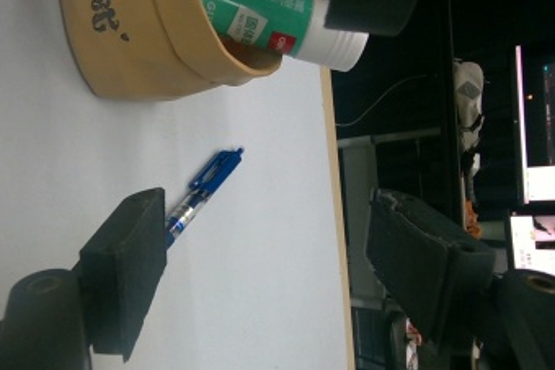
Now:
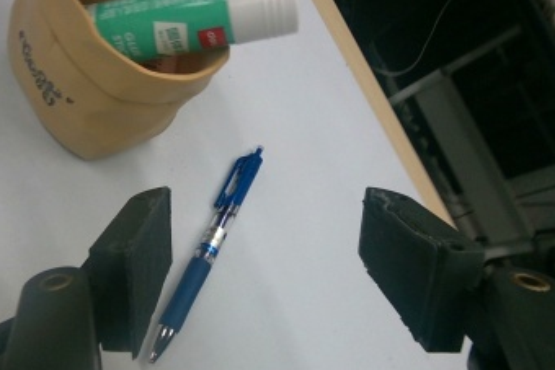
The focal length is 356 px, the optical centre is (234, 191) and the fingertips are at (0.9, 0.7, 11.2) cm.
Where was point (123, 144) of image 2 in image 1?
[143, 97]
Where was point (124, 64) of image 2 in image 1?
[207, 29]
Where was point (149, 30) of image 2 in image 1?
[233, 9]
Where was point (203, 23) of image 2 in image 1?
[282, 27]
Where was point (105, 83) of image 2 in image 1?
[176, 39]
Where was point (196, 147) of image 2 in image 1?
[192, 125]
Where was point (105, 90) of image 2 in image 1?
[173, 46]
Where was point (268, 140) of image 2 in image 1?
[247, 145]
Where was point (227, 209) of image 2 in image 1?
[201, 193]
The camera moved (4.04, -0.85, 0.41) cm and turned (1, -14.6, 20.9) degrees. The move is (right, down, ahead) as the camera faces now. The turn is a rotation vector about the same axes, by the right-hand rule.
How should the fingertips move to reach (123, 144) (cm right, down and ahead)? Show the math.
Match in image 1: (143, 97)
Lens distortion: small
Corrected for the turn = (143, 97) rotated by (-1, 14.6, -20.9) degrees = (209, 128)
Shift in x = 209 − 123 = 86 px
Pixels from centre = 209 − 234 = -25 px
Depth = (focal length × move right − pixels from centre × move ahead) ÷ shift = (356 × 4.04 − (-25) × 0.41) ÷ 86 = (1438.24 − (-10.25)) ÷ 86 = 1448.49 ÷ 86 = 16.8 cm
Right of the camera = (x − centre x) × depth ÷ focal length = (123 − 234) × 16.8 ÷ 356 = -5.2 cm
Down from the camera = (y − centre y) × depth ÷ focal length = (144 − 191) × 16.8 ÷ 356 = -2.2 cm
From the fingertips = (right, down, depth) − fingertips = (-5.2, -2.2, 16.8) − (0.9, 0.7, 11.2) = (-6.1, -2.9, 5.6) cm
Between the fingers? no
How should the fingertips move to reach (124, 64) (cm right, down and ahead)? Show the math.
Match in image 1: (207, 29)
Lens distortion: small
Corrected for the turn = (207, 29) rotated by (-1, 14.6, -20.9) degrees = (242, 41)
Shift in x = 242 − 124 = 118 px
Pixels from centre = 242 − 234 = 8 px
Depth = (focal length × move right − pixels from centre × move ahead) ÷ shift = (356 × 4.04 − 8 × 0.41) ÷ 118 = (1438.24 − 3.28) ÷ 118 = 1434.96 ÷ 118 = 12.2 cm
Right of the camera = (x − centre x) × depth ÷ focal length = (124 − 234) × 12.2 ÷ 356 = -3.8 cm
Down from the camera = (y − centre y) × depth ÷ focal length = (64 − 191) × 12.2 ÷ 356 = -4.4 cm
From the fingertips = (right, down, depth) − fingertips = (-3.8, -4.4, 12.2) − (0.9, 0.7, 11.2) = (-4.7, -5.1, 1.0) cm
Between the fingers? no
